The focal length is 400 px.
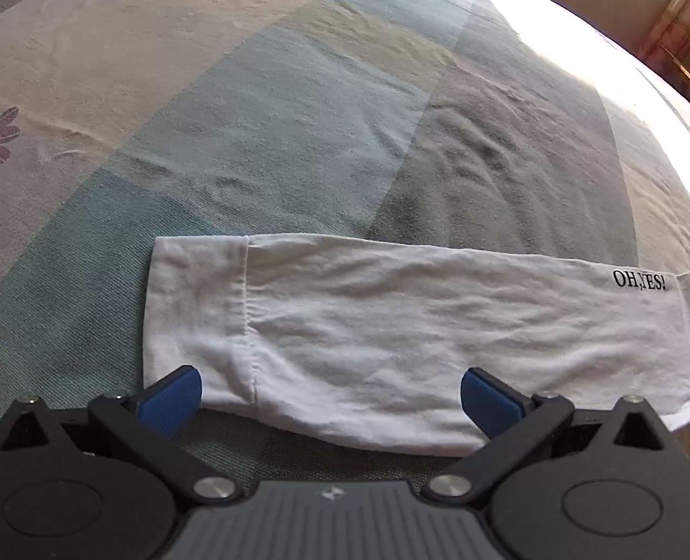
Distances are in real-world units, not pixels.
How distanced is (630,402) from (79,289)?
0.234 m

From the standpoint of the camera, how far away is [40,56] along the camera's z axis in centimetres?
26.2

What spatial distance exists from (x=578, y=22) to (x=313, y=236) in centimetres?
126.6

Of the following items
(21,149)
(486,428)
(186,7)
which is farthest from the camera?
(186,7)

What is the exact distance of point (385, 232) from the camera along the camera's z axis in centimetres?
23.7

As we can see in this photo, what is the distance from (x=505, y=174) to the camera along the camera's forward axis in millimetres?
299

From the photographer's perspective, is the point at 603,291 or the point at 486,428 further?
the point at 603,291

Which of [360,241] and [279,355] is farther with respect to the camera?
[360,241]

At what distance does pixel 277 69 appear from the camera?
0.300 metres

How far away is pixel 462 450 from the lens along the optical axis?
17.9 cm

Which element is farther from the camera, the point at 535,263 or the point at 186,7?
the point at 186,7

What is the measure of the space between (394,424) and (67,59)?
15.82 inches

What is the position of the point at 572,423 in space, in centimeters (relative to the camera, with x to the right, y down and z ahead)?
(5.6, 3.5, 8.3)

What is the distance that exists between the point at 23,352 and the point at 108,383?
5.4 centimetres

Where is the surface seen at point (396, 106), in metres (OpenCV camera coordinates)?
(0.043, -0.144, 0.310)

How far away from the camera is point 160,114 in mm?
247

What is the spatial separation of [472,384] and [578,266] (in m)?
0.187

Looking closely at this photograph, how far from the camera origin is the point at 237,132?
0.252m

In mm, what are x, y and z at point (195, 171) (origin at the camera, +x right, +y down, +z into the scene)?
(-91, -66, 227)

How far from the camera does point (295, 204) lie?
23.2 centimetres

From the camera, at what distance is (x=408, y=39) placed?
0.392 m

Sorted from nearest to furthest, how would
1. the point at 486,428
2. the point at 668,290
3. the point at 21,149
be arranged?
1. the point at 486,428
2. the point at 21,149
3. the point at 668,290

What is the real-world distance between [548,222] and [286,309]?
21.5 cm
